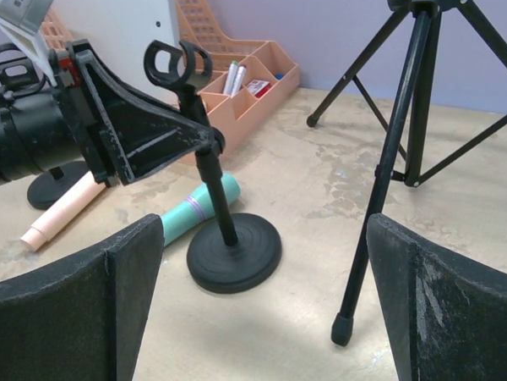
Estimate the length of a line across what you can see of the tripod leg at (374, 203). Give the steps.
Actual size ≈ 30.3 cm
Edge pixels: (338, 343), (424, 11)
Size in pixels = √((424 − 338)² + (343 − 11)²) = 343 px
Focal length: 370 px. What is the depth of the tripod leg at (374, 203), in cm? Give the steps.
Distance from the camera = focal length × actual size / size in pixels = 370 × 30.3 / 343 = 32.7 cm
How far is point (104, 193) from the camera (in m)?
0.572
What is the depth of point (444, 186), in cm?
47.5
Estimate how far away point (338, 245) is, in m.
0.426
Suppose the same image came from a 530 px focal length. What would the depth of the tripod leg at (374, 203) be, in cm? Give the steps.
Distance from the camera = focal length × actual size / size in pixels = 530 × 30.3 / 343 = 46.8 cm
